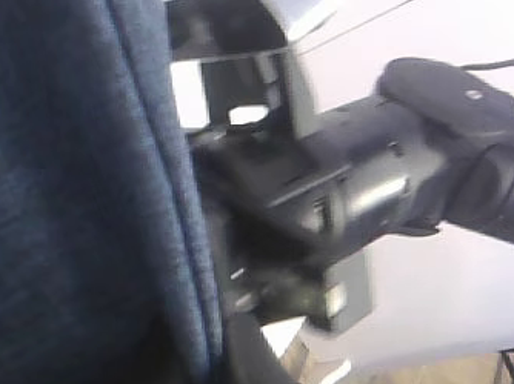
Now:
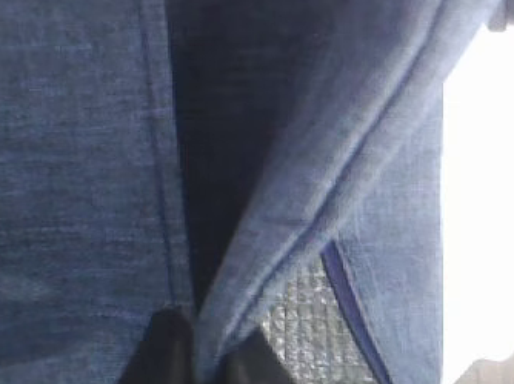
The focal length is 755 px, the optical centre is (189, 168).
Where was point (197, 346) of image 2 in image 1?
on the gripper
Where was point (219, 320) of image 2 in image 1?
moved
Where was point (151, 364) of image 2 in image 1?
on the gripper
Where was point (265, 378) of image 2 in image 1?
on the gripper
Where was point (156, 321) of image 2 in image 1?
on the gripper
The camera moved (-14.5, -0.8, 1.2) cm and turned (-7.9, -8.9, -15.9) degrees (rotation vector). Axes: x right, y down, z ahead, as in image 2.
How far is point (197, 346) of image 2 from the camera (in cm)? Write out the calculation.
Same point in image 1: it moves with the camera, so can't triangulate
Depth ≈ 10.3 cm
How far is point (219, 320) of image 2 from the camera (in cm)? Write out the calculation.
Same point in image 1: it moved, so can't triangulate
Depth ≈ 10.4 cm
